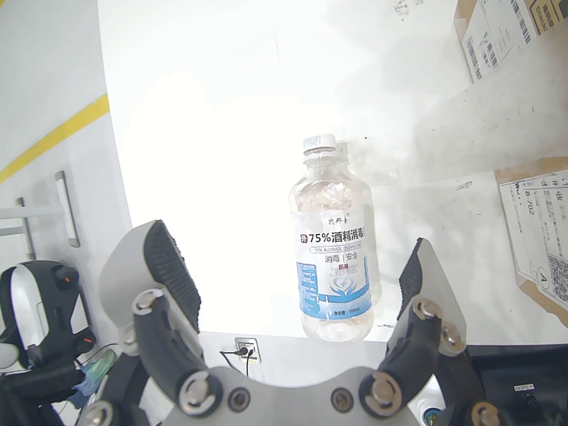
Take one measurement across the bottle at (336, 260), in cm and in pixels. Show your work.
Real span ≈ 17.3 cm
Endpoints: (324, 134), (344, 341)
Span in the image = √((344 - 324)² + (341 - 134)²) = 208 px
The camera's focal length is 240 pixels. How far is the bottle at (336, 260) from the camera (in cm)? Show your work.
Distance from the camera = focal length · real span / span in the image = 240 · 17.3 / 208 = 20.0 cm
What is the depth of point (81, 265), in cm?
143.1
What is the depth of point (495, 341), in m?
0.21
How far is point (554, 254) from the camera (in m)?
0.14
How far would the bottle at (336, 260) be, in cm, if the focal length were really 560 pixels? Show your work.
Distance from the camera = focal length · real span / span in the image = 560 · 17.3 / 208 = 46.6 cm
